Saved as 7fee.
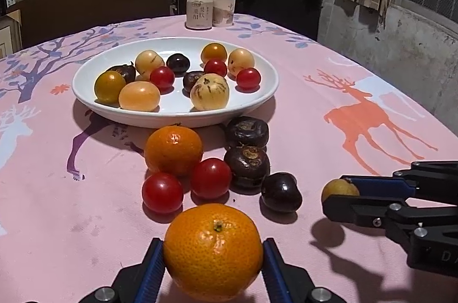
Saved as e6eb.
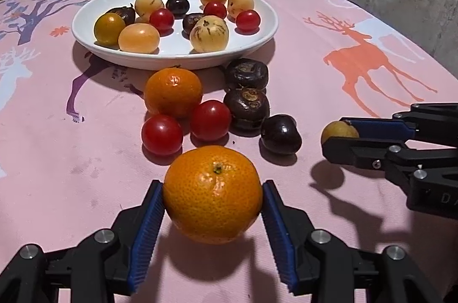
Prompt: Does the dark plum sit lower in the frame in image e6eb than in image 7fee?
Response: no

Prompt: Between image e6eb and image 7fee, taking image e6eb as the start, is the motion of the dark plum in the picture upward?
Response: no

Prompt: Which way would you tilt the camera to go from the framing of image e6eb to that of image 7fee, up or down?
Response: up

